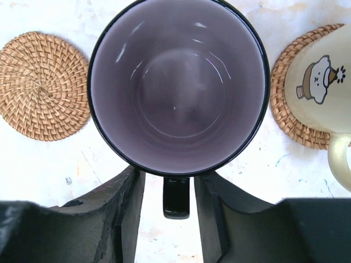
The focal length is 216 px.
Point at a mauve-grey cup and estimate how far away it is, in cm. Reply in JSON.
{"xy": [178, 82], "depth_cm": 13.5}
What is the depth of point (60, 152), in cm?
21.0
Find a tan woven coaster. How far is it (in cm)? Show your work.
Position in the image: (44, 85)
Opposite edges: (45, 34), (45, 141)
Size in the image = 141 - 34 = 107 px
True size ≈ 9.8 cm
Depth = focal length × true size / size in the image = 216 × 9.8 / 107 = 19.8 cm
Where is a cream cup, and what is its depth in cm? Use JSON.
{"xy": [323, 82], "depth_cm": 13.1}
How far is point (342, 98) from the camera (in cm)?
11.8
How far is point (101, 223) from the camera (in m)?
0.06
